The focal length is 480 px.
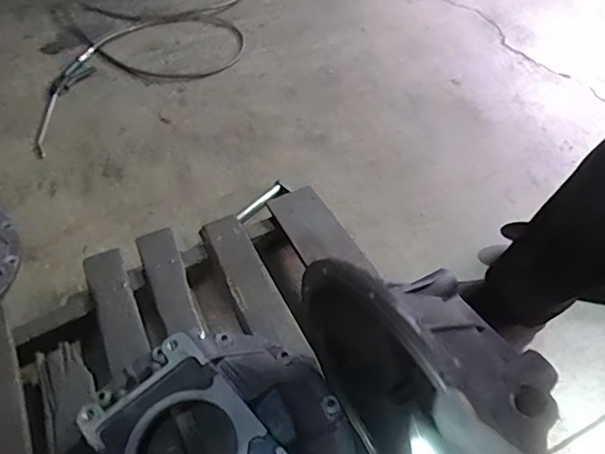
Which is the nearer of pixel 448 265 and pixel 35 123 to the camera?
pixel 448 265

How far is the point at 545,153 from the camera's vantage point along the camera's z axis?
1139mm

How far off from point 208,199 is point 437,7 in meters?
1.015

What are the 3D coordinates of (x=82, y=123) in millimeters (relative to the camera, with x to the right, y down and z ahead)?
(-545, -255, 1198)

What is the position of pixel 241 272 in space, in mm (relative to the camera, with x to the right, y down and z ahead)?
(-107, 80, 849)

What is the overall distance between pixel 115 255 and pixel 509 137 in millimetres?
947

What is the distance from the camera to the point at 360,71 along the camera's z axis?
1.313 m

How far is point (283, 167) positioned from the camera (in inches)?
44.01

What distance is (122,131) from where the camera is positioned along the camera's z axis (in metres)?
1.196

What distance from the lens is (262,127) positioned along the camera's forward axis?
1.221 metres

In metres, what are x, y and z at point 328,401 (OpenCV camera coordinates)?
(0.036, 0.244, 0.679)

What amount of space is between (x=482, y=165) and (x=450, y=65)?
0.379 m

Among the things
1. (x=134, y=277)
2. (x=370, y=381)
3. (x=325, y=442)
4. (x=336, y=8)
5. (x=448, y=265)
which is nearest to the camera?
(x=325, y=442)

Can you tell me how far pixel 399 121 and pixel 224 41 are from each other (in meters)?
0.583

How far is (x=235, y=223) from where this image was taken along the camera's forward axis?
36.42 inches

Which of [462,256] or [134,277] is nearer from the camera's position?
[134,277]

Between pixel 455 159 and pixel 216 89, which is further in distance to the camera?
pixel 216 89

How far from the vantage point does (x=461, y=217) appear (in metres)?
1.033

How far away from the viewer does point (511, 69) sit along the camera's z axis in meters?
1.343

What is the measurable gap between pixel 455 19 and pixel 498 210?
74.2cm

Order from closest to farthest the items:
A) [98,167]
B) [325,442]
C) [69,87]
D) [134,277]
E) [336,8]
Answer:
1. [325,442]
2. [134,277]
3. [98,167]
4. [69,87]
5. [336,8]

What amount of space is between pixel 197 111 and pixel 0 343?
71.5 cm

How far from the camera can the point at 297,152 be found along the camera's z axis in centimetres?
116.1
